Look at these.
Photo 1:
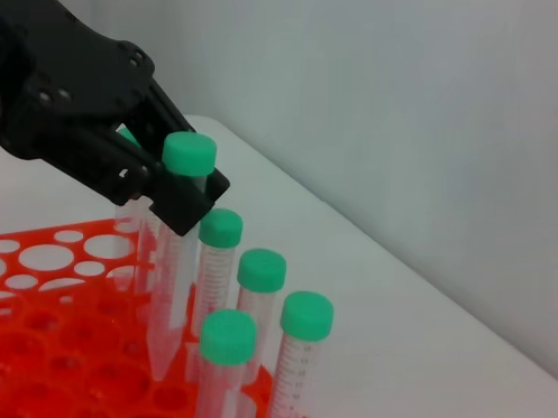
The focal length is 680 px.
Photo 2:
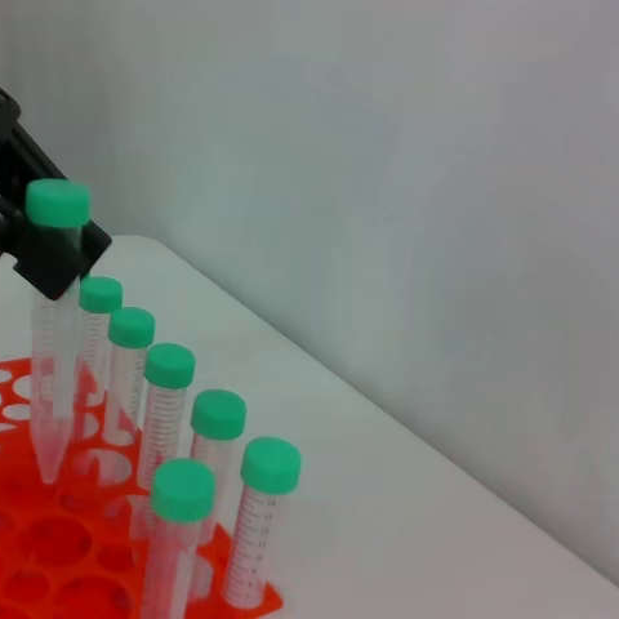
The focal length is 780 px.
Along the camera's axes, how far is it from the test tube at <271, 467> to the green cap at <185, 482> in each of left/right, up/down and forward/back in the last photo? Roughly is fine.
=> left by 0.03 meters / down by 0.00 meters / back by 0.02 meters
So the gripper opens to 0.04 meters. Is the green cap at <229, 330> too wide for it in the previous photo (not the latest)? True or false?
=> false
